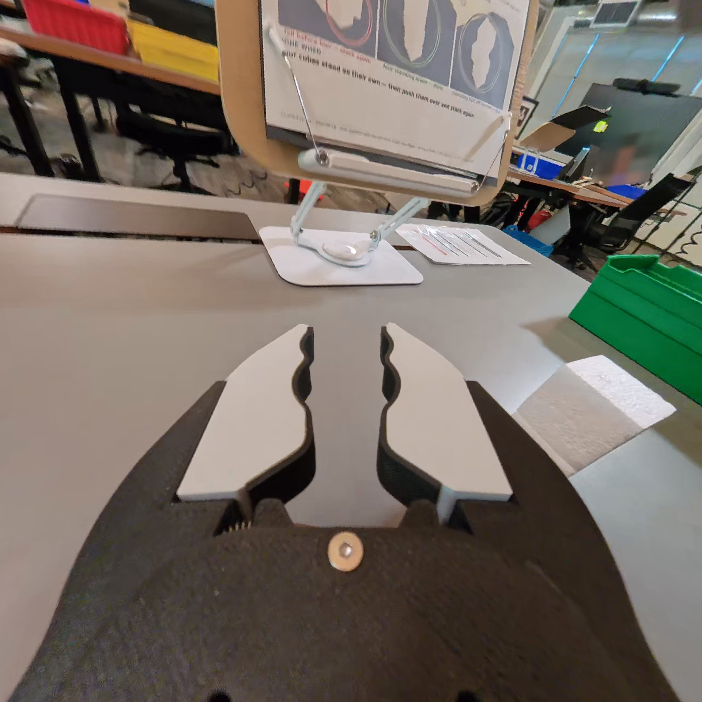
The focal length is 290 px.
Is pixel (512, 373) at a shallower depth than pixel (152, 89)? Yes.
Find the distance between pixel (152, 89) and pixel (436, 573). (Unit: inches) Leave out the unit. 75.3
Between pixel (475, 396) and pixel (436, 573), which is at greater depth? pixel (475, 396)
Which is at less depth: pixel (647, 466) or pixel (620, 359)? pixel (647, 466)
Estimate how far from the lens pixel (430, 494) is. (Unit: inches) Leave out the unit. 2.6
What is the Euclidean distance between pixel (430, 494) and pixel (620, 359), in inches? Leave out the unit. 20.2
So how far is pixel (475, 396) from pixel (647, 466), in inches? Leave out the unit. 12.5
